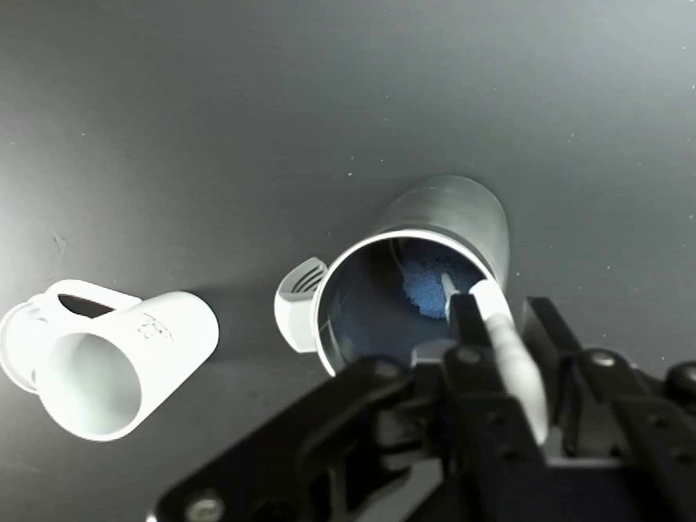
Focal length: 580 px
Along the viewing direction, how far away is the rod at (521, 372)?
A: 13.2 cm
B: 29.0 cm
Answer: A
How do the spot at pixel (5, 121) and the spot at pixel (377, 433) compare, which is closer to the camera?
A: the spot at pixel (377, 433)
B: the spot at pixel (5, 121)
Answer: A
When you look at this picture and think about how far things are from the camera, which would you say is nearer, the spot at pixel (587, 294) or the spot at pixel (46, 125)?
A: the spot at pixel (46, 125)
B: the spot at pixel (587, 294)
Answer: B
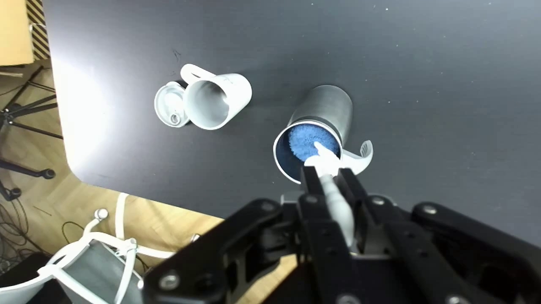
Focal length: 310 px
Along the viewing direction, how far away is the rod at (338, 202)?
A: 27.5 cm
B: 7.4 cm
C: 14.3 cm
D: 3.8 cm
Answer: C
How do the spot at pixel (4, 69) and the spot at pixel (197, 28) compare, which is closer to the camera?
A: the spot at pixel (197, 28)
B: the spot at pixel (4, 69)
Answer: A
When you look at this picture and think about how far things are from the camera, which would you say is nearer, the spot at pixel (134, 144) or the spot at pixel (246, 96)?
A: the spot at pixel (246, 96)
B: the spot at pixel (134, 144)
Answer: A
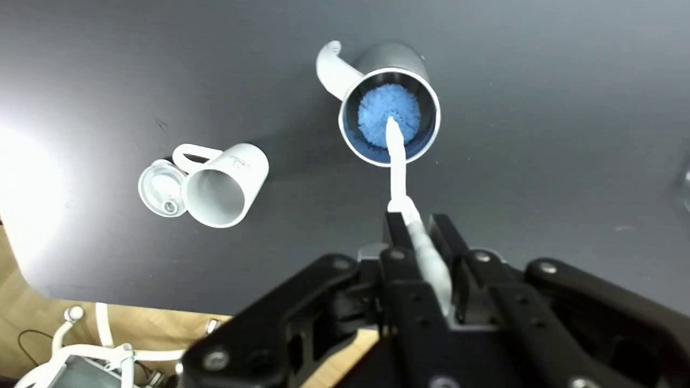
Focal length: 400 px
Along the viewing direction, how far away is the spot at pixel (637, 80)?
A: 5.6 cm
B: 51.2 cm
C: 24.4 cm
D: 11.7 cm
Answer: B
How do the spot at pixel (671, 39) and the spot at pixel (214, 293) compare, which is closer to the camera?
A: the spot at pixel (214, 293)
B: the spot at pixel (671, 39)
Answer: B
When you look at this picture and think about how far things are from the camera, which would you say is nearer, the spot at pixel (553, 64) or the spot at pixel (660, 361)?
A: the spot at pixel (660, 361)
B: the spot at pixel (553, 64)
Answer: A
